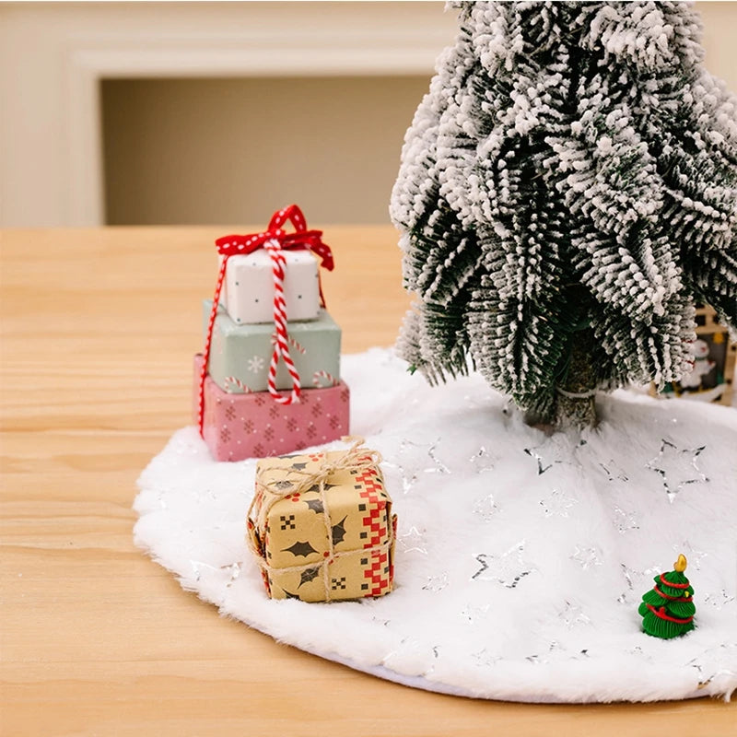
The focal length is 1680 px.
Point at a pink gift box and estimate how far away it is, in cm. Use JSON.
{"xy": [269, 419], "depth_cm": 75.0}
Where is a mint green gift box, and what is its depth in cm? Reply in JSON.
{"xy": [258, 351], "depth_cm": 74.4}
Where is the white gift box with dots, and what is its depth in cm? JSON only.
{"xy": [261, 286], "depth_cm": 74.5}
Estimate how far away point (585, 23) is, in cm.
64.4
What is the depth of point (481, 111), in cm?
65.7
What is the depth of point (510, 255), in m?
0.65
